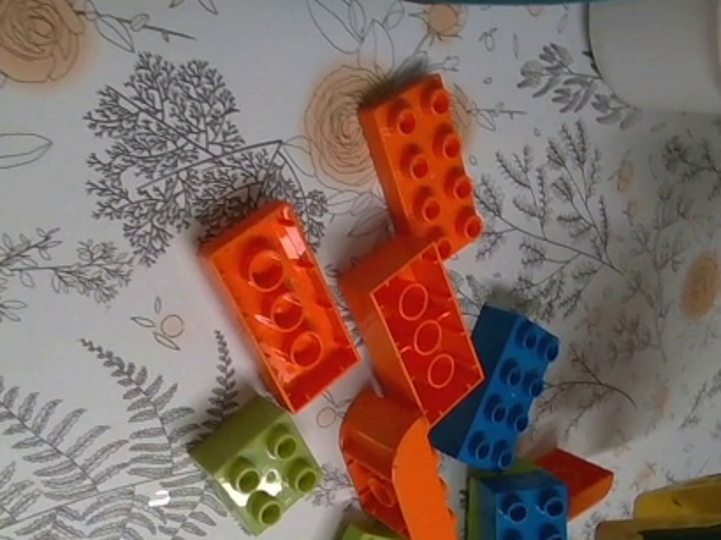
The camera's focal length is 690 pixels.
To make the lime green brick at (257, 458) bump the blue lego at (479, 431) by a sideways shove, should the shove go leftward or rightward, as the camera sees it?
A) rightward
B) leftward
A

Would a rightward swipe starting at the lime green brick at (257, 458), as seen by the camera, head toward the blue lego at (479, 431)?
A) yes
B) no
A

